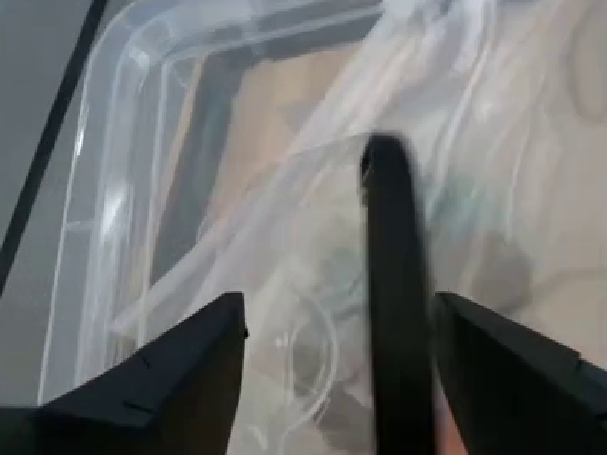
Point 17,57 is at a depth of 174.4 centimetres.
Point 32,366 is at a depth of 123.3 centimetres.
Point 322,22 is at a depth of 35.2 centimetres.
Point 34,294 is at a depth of 131.7 centimetres.
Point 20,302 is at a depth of 132.1 centimetres.
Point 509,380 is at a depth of 7.2 centimetres.
